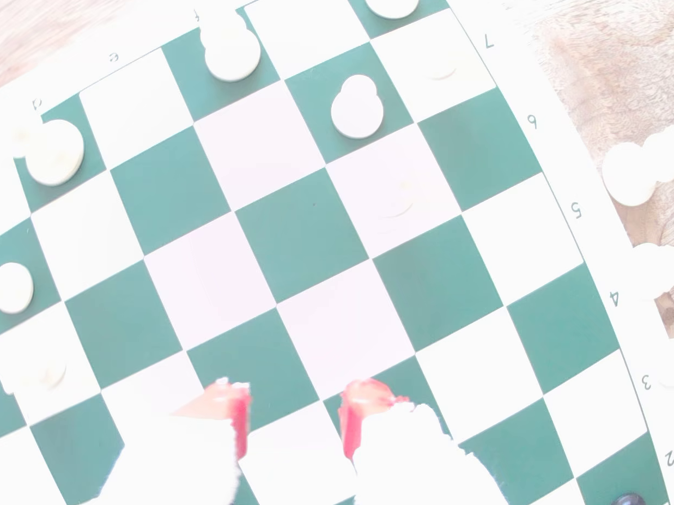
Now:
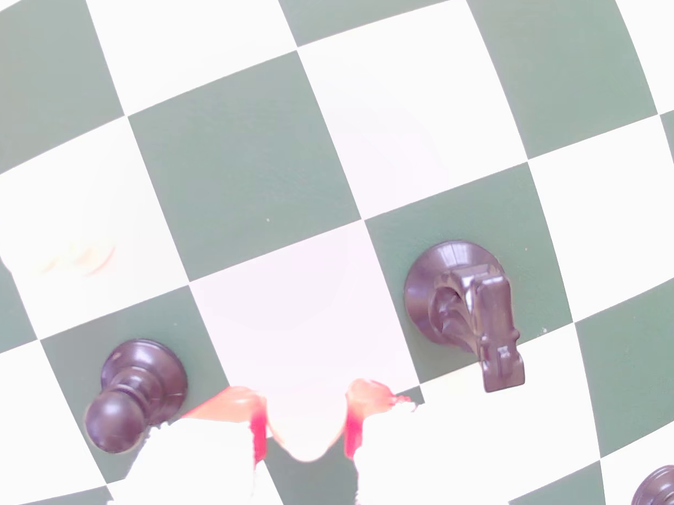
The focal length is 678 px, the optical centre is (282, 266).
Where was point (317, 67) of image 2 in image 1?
[289, 317]
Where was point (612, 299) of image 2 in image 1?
[482, 427]
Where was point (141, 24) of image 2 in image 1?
[188, 297]
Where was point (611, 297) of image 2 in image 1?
[481, 426]
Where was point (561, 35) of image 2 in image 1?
[434, 273]
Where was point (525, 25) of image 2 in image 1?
[411, 272]
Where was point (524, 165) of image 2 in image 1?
[415, 358]
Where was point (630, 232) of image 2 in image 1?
[490, 386]
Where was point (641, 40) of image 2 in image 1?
[492, 262]
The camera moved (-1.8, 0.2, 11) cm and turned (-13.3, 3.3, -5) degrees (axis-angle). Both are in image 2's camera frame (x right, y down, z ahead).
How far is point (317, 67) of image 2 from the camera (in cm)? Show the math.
Same point in image 1: (289, 317)
Lens distortion: too large to triangulate
Depth ~ 13.1 cm
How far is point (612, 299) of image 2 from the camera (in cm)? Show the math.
Same point in image 1: (482, 427)
Lens distortion: too large to triangulate
Depth ~ 13.6 cm
